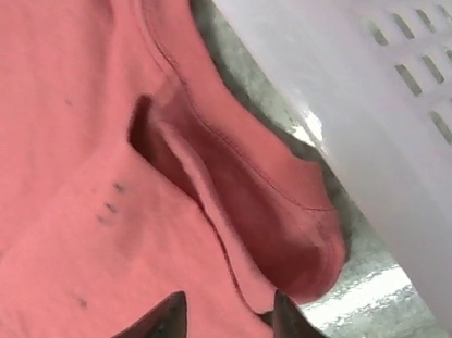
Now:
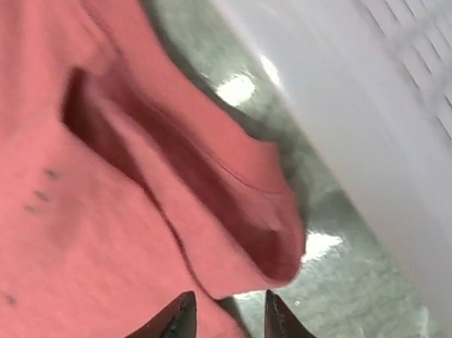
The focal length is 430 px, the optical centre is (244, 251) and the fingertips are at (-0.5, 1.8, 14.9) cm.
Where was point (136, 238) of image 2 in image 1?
[190, 250]
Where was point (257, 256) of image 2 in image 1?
[298, 271]
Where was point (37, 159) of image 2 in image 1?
[108, 175]
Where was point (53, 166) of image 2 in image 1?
[121, 181]
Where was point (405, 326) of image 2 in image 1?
out of view
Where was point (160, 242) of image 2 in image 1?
[211, 255]
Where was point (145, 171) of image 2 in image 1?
[197, 187]
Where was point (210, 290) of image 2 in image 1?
[251, 304]
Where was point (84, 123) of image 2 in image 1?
[148, 144]
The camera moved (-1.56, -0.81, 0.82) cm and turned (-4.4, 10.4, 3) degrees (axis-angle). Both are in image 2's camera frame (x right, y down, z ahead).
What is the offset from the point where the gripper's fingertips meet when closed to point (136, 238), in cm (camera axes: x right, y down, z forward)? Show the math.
Same point in image 1: (190, 250)
Lens distortion: small
Corrected for the turn = (190, 250) rotated by (4.4, -10.4, -3) degrees = (107, 221)
Parallax in x = 107 - 136 = -29 px
Pixels from centre = 107 - 244 = -137 px
Depth = (focal length × move right - pixels from centre × move ahead) / parallax = (430 × (-1.56) - (-137) × 0.82) / (-29) = (-670.8 - (-112.34)) / (-29) = -558.46 / (-29) = 19.3 cm
Right of the camera = (x - centre x) × depth / focal length = (136 - 244) × 19.3 / 430 = -4.8 cm
Down from the camera = (y - centre y) × depth / focal length = (238 - 251) × 19.3 / 430 = -0.6 cm
Offset = (right, down, depth) - fingertips = (-4.8, -0.6, 19.3) - (-0.5, 1.8, 14.9) = (-4.3, -2.4, 4.4) cm
Would closing now pinch that exact spot? no
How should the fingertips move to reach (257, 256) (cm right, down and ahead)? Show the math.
Same point in image 1: (298, 271)
Lens distortion: small
Corrected for the turn = (298, 271) rotated by (4.4, -10.4, -3) degrees = (220, 237)
Parallax in x = 220 - 257 = -37 px
Pixels from centre = 220 - 244 = -24 px
Depth = (focal length × move right - pixels from centre × move ahead) / parallax = (430 × (-1.56) - (-24) × 0.82) / (-37) = (-670.8 - (-19.68)) / (-37) = -651.12 / (-37) = 17.6 cm
Right of the camera = (x - centre x) × depth / focal length = (257 - 244) × 17.6 / 430 = 0.5 cm
Down from the camera = (y - centre y) × depth / focal length = (256 - 251) × 17.6 / 430 = 0.2 cm
Offset = (right, down, depth) - fingertips = (0.5, 0.2, 17.6) - (-0.5, 1.8, 14.9) = (1.0, -1.6, 2.7) cm
Would closing now pinch that exact spot? no
